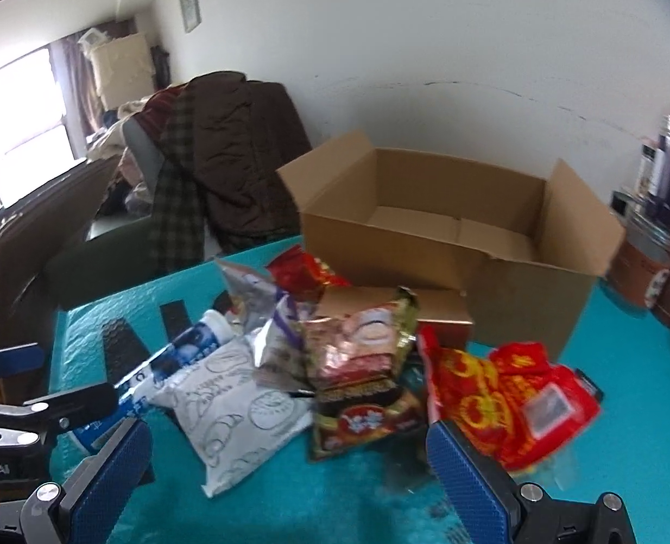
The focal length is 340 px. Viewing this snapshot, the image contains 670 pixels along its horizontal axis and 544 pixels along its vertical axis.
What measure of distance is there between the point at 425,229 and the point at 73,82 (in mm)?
3486

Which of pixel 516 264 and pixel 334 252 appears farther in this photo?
pixel 334 252

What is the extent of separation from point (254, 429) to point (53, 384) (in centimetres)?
20.6

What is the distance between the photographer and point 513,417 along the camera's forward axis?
0.450 ft

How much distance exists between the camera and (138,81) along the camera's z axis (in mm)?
2153

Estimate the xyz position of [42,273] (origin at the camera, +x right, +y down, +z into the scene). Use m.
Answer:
(-0.855, -0.032, 0.712)

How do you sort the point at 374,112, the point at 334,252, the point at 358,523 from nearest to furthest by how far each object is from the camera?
1. the point at 358,523
2. the point at 334,252
3. the point at 374,112

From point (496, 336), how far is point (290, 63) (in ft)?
3.674

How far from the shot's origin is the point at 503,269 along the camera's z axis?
0.677ft

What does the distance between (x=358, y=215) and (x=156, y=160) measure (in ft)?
1.856

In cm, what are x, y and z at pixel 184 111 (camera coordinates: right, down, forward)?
(-33.9, -40.1, 68.0)

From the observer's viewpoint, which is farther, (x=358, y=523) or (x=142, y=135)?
(x=142, y=135)

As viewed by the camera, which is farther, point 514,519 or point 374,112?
point 374,112

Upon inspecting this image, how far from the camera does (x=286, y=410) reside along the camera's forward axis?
0.171m

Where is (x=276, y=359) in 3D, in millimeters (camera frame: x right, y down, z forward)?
(-34, 50, 186)

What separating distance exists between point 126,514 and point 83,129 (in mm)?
3531

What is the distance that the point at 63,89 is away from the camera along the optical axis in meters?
2.047

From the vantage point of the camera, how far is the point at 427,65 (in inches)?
24.43

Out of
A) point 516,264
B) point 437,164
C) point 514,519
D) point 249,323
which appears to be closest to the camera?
point 514,519

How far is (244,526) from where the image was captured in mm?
138

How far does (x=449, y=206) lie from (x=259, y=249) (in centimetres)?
26.0

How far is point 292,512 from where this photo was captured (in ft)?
0.484

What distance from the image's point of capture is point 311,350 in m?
0.192
